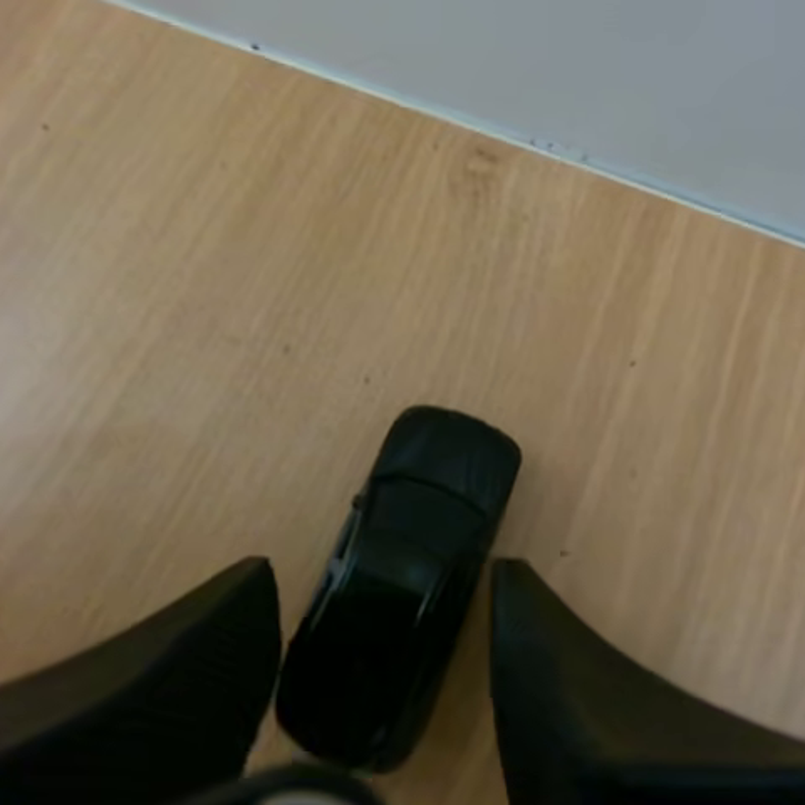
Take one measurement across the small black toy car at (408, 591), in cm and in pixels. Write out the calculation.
Actual span ≈ 2.6 cm
Opposite edges: (330, 562), (465, 613)
Span in pixels = sqrt((465 - 330)^2 + (613 - 562)^2) = 144 px
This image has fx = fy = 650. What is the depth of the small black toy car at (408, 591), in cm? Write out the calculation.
Distance from the camera = focal length * actual span / span in pixels = 650 * 2.6 / 144 = 11.7 cm
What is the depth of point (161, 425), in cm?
14.7
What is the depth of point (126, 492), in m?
0.142
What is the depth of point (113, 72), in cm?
17.7
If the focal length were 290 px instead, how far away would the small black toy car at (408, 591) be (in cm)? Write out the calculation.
Distance from the camera = focal length * actual span / span in pixels = 290 * 2.6 / 144 = 5.2 cm
